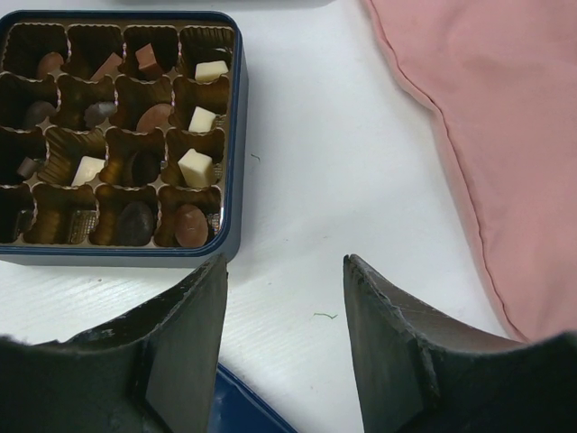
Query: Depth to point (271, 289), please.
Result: Estimated at 0.289 m.
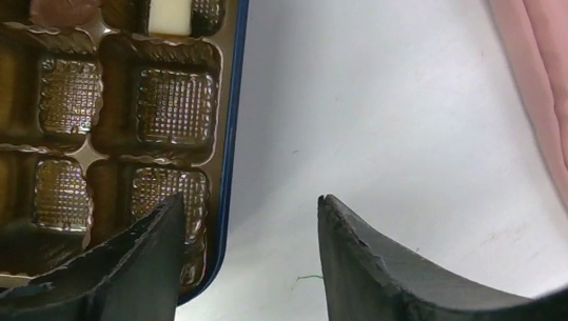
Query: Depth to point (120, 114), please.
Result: Estimated at 0.176 m.
